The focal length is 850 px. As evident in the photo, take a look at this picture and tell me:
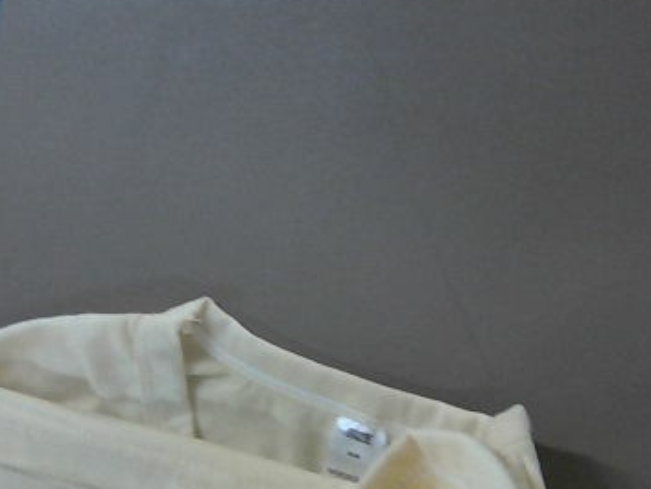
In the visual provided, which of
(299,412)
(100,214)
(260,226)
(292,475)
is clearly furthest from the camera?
(100,214)

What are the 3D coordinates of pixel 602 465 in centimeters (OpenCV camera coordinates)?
(9.3, 7.5, 27.7)

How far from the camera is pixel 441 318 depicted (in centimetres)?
29.9

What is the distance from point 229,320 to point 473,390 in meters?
0.091

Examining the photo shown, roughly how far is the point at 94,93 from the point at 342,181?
0.362 ft

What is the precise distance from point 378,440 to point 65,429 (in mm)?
108

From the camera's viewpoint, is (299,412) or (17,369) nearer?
(299,412)

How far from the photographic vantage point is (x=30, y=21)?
367 mm

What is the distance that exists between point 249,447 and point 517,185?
0.133 m

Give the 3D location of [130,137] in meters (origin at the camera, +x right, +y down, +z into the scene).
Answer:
(-0.076, -0.042, 0.347)

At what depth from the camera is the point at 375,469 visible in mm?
248

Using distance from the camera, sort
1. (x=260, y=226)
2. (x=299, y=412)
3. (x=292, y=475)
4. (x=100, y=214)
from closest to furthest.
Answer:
1. (x=292, y=475)
2. (x=299, y=412)
3. (x=260, y=226)
4. (x=100, y=214)

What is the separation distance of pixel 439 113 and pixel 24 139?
171 mm

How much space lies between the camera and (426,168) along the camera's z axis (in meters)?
0.306

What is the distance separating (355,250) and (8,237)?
147 millimetres

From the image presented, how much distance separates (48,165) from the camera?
0.357 metres

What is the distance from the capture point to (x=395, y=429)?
11.16 inches

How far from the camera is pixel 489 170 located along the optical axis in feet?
0.979

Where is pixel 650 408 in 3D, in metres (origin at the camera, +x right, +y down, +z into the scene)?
(0.108, 0.055, 0.273)

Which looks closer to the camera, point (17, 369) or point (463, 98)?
point (463, 98)

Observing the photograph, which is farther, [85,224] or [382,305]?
[85,224]

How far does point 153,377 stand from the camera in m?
0.315

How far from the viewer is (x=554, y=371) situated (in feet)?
0.935
